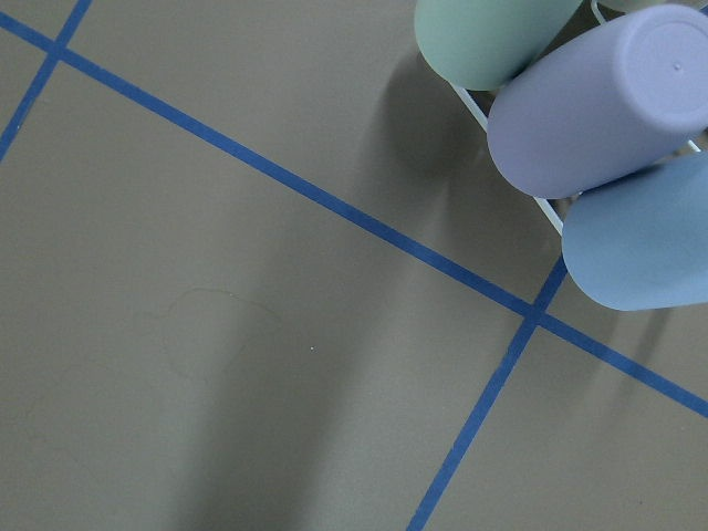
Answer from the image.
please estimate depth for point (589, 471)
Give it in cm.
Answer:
35.3cm
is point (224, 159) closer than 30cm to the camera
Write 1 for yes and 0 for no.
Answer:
0
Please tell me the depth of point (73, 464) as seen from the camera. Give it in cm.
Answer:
37.1cm
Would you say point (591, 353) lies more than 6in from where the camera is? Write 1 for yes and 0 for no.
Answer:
1
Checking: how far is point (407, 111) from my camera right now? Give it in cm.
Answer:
36.5cm
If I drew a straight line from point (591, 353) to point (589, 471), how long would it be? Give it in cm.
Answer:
8.2cm
